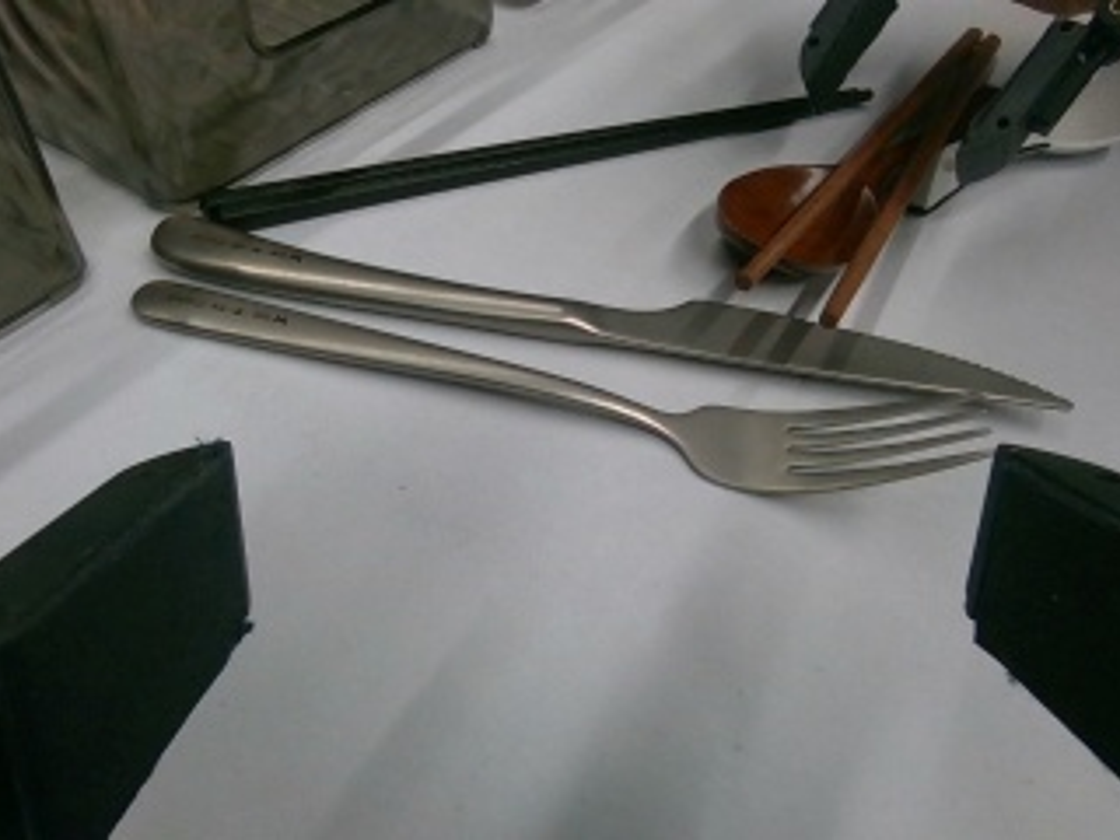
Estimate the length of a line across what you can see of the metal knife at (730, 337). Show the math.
Real size ~ 22.6 cm
Edge pixels: (151, 243), (1042, 388)
Size in the image = sqrt((1042 - 151)**2 + (388 - 243)**2) = 903 px
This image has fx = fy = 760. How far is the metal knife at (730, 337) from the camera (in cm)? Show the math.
Depth = focal length * real size / size in the image = 760 * 22.6 / 903 = 19.0 cm
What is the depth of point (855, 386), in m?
0.192
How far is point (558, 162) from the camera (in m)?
0.237
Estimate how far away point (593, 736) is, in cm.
13.3
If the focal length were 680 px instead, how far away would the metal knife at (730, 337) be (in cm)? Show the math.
Depth = focal length * real size / size in the image = 680 * 22.6 / 903 = 17.0 cm
